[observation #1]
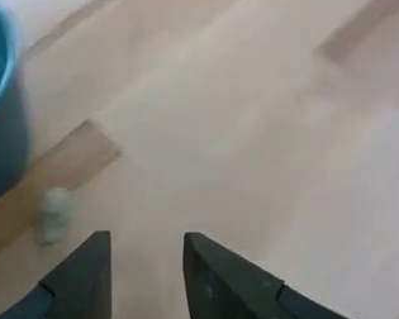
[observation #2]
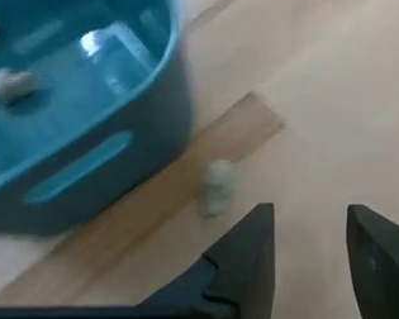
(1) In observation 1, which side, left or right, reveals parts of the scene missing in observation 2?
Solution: right
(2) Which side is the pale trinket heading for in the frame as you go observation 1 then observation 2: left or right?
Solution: right
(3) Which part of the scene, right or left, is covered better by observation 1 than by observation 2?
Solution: right
